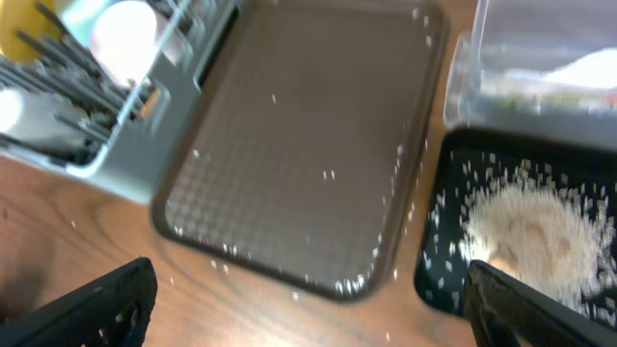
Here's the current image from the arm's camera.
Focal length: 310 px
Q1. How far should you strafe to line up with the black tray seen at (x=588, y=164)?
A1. right: 0.281 metres

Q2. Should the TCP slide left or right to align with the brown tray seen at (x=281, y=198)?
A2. left

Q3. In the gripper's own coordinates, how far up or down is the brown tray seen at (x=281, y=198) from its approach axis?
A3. down: 0.112 metres

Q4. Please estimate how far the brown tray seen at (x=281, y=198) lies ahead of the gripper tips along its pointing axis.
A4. 0.256 metres

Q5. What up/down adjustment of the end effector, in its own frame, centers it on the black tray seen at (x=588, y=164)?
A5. down: 0.050 metres

